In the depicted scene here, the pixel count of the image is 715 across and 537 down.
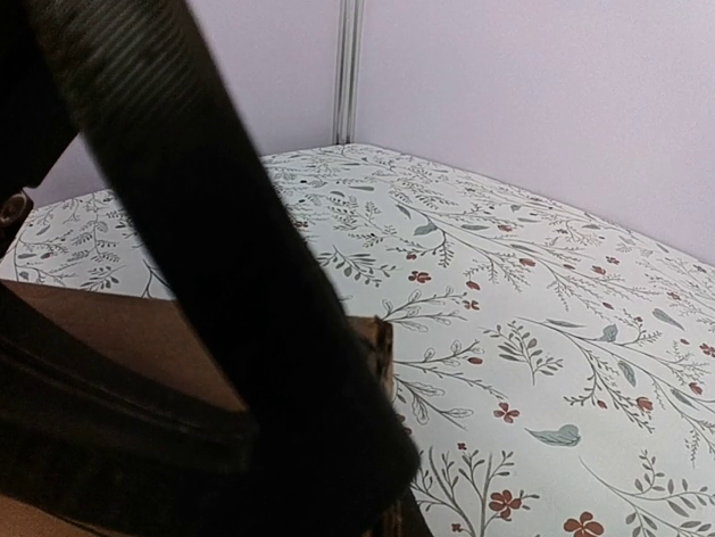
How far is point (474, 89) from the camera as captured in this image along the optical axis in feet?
1.73

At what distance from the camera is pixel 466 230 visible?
36.2cm

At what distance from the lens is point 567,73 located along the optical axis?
1.373 feet

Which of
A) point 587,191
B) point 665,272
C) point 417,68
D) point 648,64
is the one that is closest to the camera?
point 665,272

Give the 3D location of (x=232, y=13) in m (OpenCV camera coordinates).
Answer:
(-0.193, -0.391, 0.486)

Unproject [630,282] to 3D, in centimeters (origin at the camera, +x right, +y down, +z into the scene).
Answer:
(24.3, 1.3, 28.7)

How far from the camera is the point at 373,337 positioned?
0.07m

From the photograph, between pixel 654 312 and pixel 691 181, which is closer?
pixel 654 312

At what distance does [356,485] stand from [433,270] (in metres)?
0.26

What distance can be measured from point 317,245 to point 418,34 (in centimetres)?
46.5

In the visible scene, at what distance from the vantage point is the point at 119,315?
0.217 feet

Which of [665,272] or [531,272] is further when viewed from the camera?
[665,272]

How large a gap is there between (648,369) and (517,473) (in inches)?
5.08

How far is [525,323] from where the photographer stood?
0.23 metres

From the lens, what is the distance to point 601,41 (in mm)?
368

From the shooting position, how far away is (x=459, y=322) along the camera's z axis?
23.1 cm

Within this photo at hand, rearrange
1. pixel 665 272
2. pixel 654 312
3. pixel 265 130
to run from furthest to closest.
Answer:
1. pixel 265 130
2. pixel 665 272
3. pixel 654 312

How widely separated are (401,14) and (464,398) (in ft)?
2.09

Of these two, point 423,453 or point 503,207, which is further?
point 503,207

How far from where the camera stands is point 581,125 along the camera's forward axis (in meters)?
0.43

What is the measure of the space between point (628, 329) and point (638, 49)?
0.37 m

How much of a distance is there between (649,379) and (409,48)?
60.2 cm

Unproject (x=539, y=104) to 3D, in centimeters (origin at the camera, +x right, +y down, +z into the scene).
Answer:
(25.2, -22.7, 46.4)
